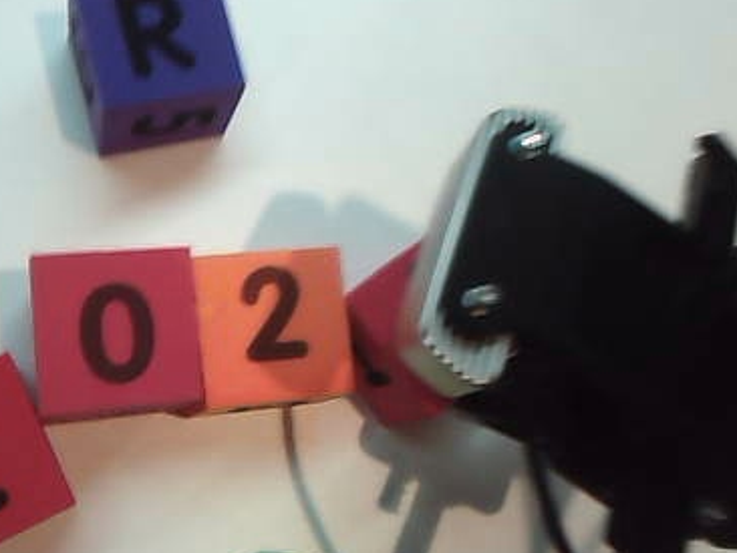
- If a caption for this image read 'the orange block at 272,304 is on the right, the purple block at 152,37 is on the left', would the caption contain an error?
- No.
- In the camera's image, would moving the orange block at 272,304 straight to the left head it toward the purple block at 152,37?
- Yes.
